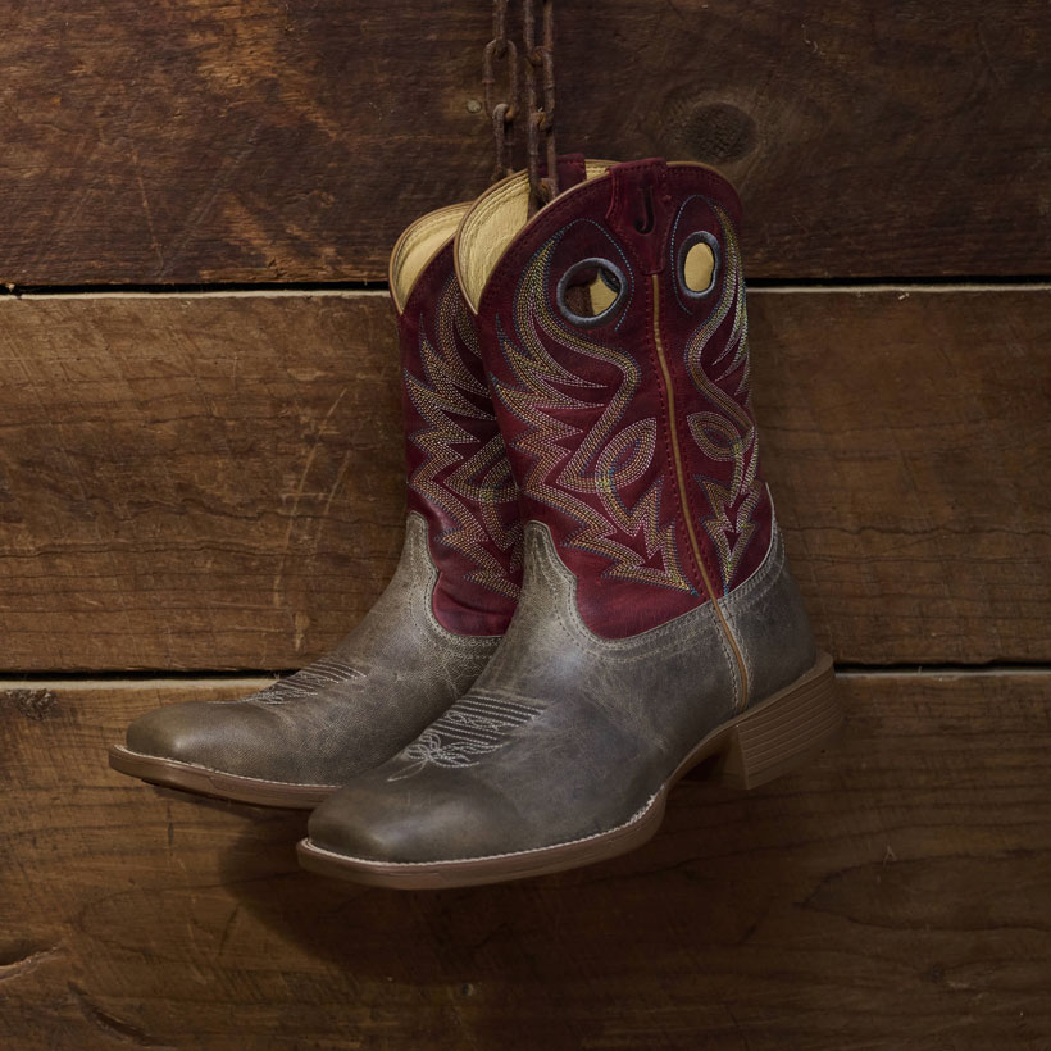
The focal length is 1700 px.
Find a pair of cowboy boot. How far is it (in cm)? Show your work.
Pixel: (594, 532)
Edges: (419, 886), (696, 168)
Apparent size = sqrt((696 - 419)^2 + (886 - 168)^2) = 770 px
Physical size: about 39.3 cm
Distance from the camera = focal length * physical size / apparent size = 1700 * 39.3 / 770 = 86.8 cm
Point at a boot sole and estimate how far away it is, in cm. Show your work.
Pixel: (735, 765)
Edges: (319, 873), (842, 711)
Apparent size = sqrt((842 - 319)^2 + (873 - 711)^2) = 548 px
Physical size: about 28.5 cm
Distance from the camera = focal length * physical size / apparent size = 1700 * 28.5 / 548 = 88.4 cm
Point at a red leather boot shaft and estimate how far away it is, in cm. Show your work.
Pixel: (632, 391)
Edges: (613, 168), (651, 626)
Apparent size = sqrt((651 - 613)^2 + (626 - 168)^2) = 460 px
Physical size: about 23.4 cm
Distance from the camera = focal length * physical size / apparent size = 1700 * 23.4 / 460 = 86.5 cm
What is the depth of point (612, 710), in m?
0.85
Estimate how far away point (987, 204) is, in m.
0.99
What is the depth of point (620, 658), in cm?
86.2
